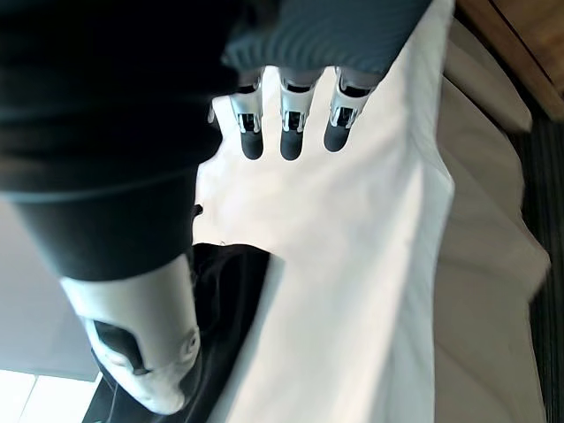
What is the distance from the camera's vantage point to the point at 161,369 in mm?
75

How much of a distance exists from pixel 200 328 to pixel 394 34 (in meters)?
0.207

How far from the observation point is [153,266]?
0.061 metres

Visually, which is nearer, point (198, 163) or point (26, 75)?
point (26, 75)

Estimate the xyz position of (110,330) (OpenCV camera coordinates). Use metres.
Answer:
(-0.043, 0.030, 0.065)

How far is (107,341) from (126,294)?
17mm

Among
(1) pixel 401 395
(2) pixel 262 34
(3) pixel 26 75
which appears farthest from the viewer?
(1) pixel 401 395

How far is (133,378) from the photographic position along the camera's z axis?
0.242 feet

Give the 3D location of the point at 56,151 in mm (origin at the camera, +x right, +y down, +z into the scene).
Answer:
(-36, -10, 42)

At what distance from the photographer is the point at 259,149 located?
0.185 m

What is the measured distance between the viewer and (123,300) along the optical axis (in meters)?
0.062

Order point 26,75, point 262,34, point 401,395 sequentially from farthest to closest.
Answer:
point 401,395 > point 262,34 > point 26,75

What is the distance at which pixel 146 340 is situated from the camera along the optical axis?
68mm

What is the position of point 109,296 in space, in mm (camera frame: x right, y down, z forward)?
(-40, 20, 61)

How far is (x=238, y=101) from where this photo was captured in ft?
0.477

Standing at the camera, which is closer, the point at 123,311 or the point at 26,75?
the point at 26,75

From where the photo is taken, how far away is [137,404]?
0.660ft

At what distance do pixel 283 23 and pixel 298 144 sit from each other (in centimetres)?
12.8

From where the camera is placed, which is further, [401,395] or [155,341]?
[401,395]

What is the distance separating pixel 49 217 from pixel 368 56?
0.079 m

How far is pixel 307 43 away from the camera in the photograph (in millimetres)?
62

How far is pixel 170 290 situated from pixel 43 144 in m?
0.042

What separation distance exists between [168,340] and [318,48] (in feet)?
0.278
